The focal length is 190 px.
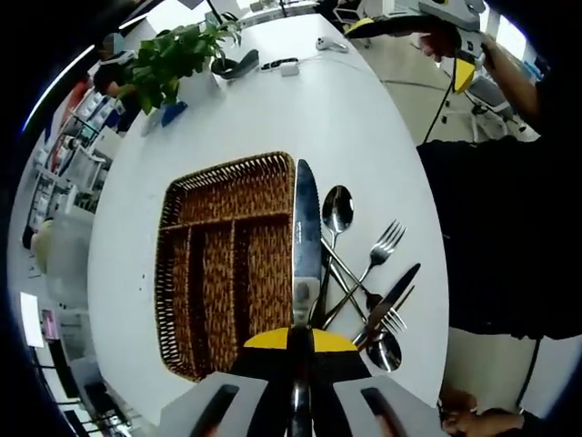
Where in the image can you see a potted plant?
(177,55)

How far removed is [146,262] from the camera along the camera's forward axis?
32.7 cm

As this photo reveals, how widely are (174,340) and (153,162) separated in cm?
48.4

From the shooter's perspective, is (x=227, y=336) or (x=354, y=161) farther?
(x=354, y=161)

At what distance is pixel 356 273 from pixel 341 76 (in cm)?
47.1

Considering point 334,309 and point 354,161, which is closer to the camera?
point 334,309

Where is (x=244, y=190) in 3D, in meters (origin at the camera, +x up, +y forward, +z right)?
(0.076, 0.304, -0.097)

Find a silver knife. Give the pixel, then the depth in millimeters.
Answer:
(306, 238), 110 millimeters

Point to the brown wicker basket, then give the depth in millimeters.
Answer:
(195,273), 269 millimeters

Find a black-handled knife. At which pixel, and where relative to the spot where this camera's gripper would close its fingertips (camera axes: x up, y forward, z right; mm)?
[393, 296], offset (-28, 99, 123)

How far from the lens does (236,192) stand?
1.006 ft

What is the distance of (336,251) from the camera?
0.262 m

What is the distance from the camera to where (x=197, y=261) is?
0.908 feet

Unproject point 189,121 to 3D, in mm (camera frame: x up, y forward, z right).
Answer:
(339, 419, -332)

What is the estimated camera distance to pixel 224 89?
430 millimetres

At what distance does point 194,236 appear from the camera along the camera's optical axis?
270 mm

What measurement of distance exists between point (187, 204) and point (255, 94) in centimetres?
32.9

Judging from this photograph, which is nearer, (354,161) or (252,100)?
(354,161)

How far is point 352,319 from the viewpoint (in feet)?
0.775

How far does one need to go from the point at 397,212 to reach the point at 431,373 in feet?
0.864

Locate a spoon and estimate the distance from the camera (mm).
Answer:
(337,208), 259 mm

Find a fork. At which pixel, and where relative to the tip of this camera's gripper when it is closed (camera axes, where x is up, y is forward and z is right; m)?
(383, 245), offset (0.038, 0.126, 0.116)

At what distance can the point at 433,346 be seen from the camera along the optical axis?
7.85 inches
